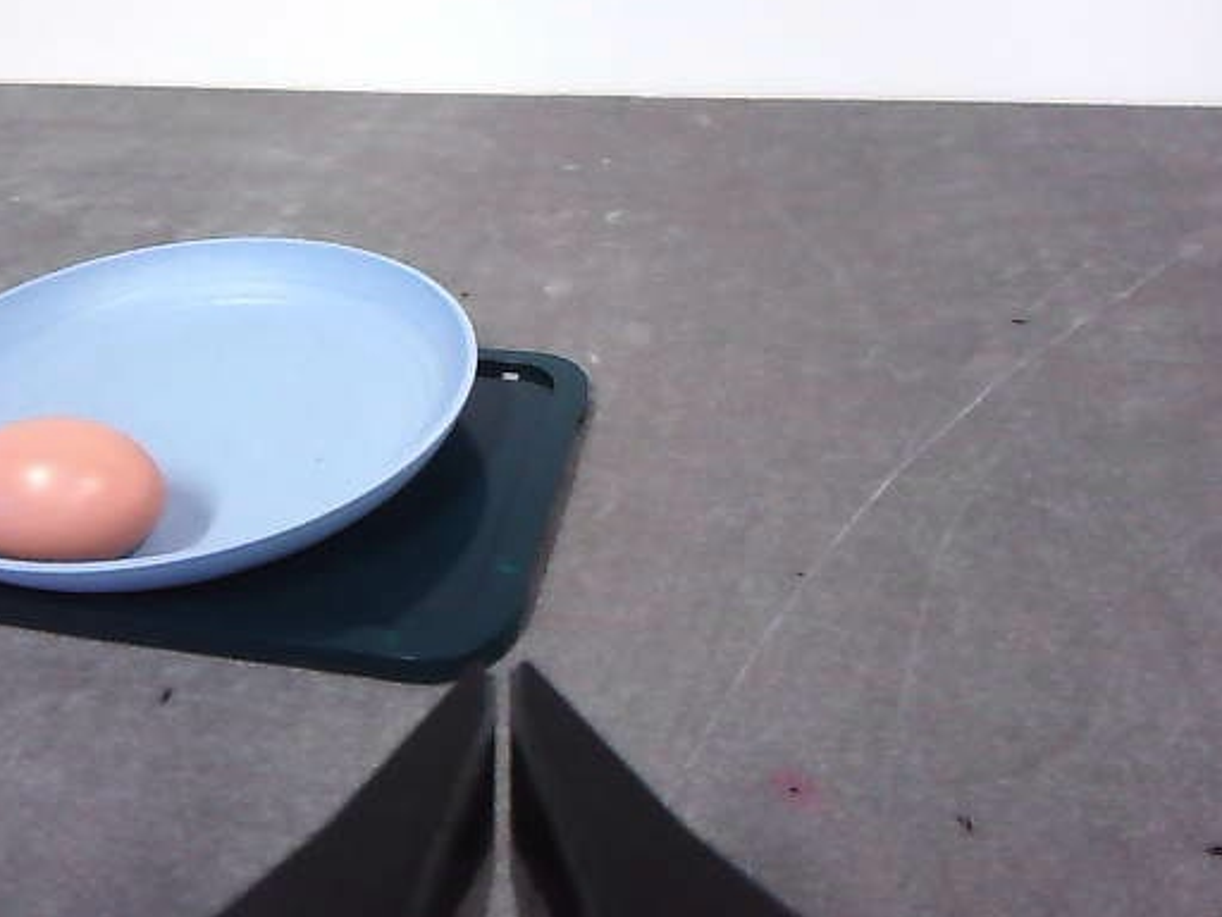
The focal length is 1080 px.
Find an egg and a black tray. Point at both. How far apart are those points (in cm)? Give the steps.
Egg: at (60, 488), depth ≈ 29.5 cm
Black tray: at (416, 593), depth ≈ 30.5 cm
Difference across the image ≈ 10.1 cm
Depth difference = 30.5 − 29.5 = 1.0 cm
Total distance = √(difference across the image² + depth difference²) = √(10.1² + 1.0²) = 10.1 cm
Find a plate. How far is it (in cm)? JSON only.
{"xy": [289, 378], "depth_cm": 39.7}
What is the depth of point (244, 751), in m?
0.267
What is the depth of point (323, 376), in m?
0.396
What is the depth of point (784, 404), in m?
0.391
